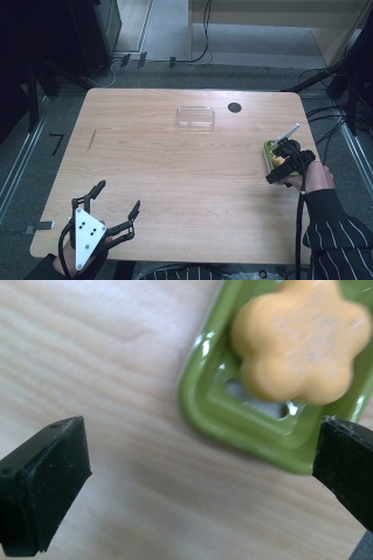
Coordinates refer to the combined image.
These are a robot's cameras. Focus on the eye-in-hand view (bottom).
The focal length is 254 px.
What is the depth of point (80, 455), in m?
0.087
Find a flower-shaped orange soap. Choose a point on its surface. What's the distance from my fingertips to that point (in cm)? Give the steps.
Where the fingertips would meet: at (207, 434), depth ≈ 11.2 cm
Flower-shaped orange soap: at (302, 338), depth ≈ 11.5 cm
Forward = object depth − fingertip depth = 11.5 − 11.2 = 0.3 cm
Right of the fingertips ≈ 4.4 cm
Down from the fingertips ≈ -4.3 cm
Total distance = √(forward² + right² + down²) = √(0.3² + 4.4² + (-4.3)²) = 6.2 cm
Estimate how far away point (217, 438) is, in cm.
12.4
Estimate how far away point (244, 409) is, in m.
0.153
